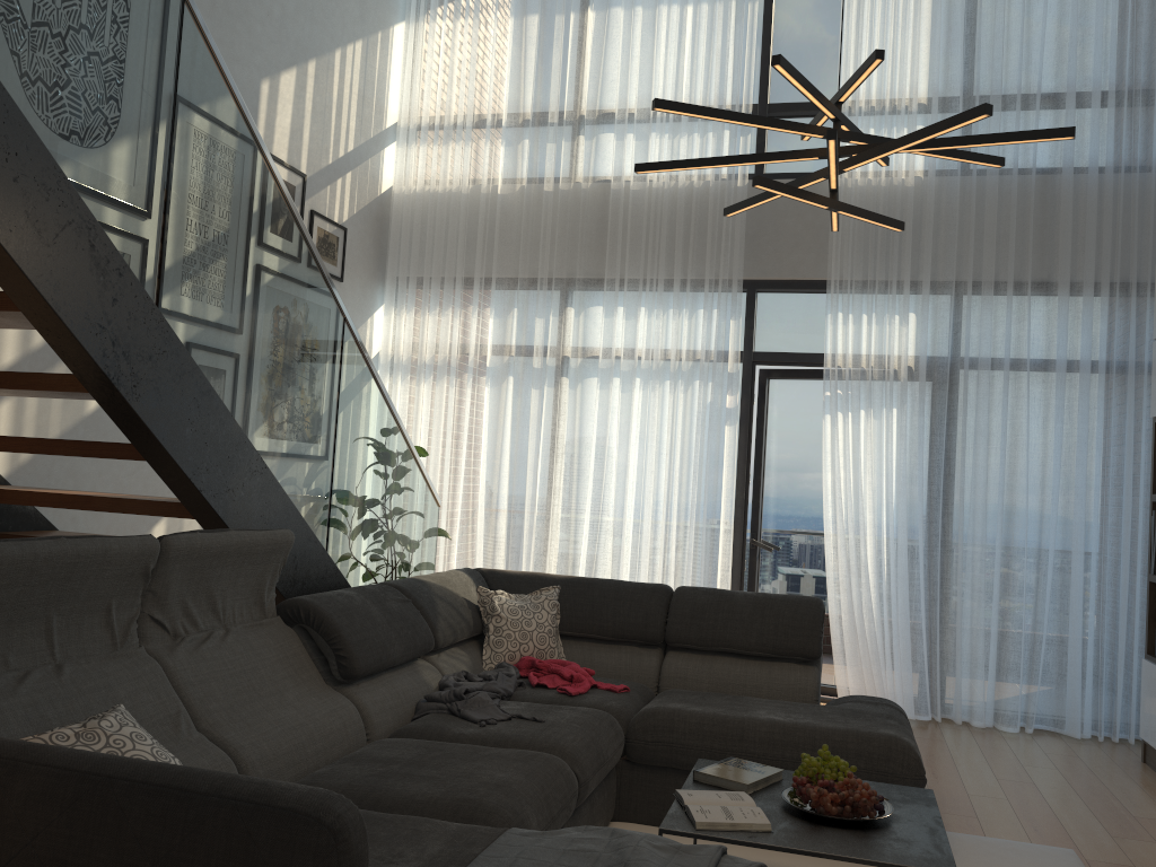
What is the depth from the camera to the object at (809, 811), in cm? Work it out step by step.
Edge pixels: (781, 797), (894, 811)
Real size parallel to the image plane ≈ 30.8 cm
Size in pixels = √((894 − 781)² + (811 − 797)²) = 114 px
Focal length ≈ 1000 px
Distance = focal length × real size / size in pixels = 1000 × 30.8 / 114 = 270.2 cm
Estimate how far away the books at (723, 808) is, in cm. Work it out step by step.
Edge pixels: (674, 791), (771, 831)
Real size parallel to the image plane ≈ 27.4 cm
Size in pixels = √((771 − 674)² + (831 − 791)²) = 105 px
Distance = focal length × real size / size in pixels = 1000 × 27.4 / 105 = 261.0 cm
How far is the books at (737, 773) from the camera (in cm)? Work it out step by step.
Edge pixels: (698, 769), (778, 781)
Real size parallel to the image plane ≈ 23.8 cm
Size in pixels = √((778 − 698)² + (781 − 769)²) = 81 px
Distance = focal length × real size / size in pixels = 1000 × 23.8 / 81 = 293.8 cm
